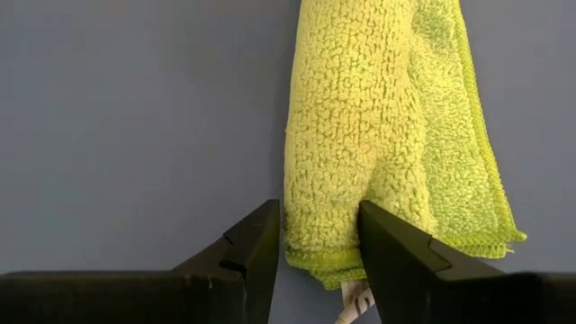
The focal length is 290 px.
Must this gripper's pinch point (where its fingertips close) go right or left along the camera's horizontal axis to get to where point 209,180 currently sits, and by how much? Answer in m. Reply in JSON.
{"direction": "left", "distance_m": 0.048}

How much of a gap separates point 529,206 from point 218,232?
14.4 centimetres

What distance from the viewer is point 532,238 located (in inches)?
5.11

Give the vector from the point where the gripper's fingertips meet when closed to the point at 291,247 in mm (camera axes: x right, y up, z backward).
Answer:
(-10, -13, 0)

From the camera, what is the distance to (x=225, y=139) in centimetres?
14.2

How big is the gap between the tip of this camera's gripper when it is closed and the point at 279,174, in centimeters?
3.4

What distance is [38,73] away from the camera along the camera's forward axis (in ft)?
0.493

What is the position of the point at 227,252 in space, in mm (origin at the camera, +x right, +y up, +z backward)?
(-14, -20, -65)

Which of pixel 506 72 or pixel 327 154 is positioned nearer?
pixel 327 154

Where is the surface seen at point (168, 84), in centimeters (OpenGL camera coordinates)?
(-6.3, 4.1, -15.1)

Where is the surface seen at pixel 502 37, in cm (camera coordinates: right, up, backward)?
(12.1, 7.2, -16.3)

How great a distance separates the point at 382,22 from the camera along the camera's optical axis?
0.119 m

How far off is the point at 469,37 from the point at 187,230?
0.590 feet

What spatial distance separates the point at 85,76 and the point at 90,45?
20 mm

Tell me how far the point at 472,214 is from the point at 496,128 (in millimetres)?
49

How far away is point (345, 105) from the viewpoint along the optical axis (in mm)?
113

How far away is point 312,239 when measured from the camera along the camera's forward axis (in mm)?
106

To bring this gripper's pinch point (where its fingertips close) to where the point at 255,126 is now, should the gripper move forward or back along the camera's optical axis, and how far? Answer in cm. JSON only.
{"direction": "forward", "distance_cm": 3.5}

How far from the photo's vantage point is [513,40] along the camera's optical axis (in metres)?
0.163

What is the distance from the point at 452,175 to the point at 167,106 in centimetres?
14.1

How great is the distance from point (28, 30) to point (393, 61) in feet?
0.634

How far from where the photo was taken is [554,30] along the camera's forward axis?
167 millimetres

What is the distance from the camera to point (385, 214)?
0.298 feet
